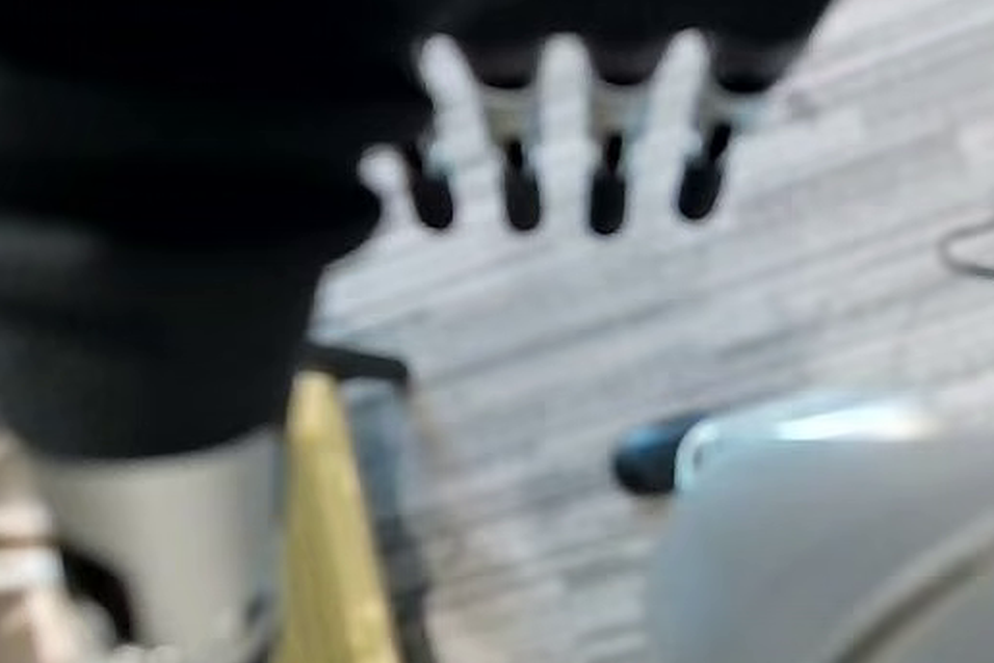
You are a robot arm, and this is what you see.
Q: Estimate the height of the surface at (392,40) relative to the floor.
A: Its height is 21.3 in.
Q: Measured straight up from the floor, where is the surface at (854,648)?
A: It's 17.4 in up.
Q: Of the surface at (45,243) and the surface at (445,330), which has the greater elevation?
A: The surface at (45,243) is higher.
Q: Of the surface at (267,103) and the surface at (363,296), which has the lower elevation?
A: It's the surface at (363,296).
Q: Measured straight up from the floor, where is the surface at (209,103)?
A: Its height is 21.6 in.
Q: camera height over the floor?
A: It's 23.4 in up.
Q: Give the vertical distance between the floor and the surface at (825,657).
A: It's 17.2 in up.
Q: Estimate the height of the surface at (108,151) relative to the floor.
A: It's 21.7 in up.
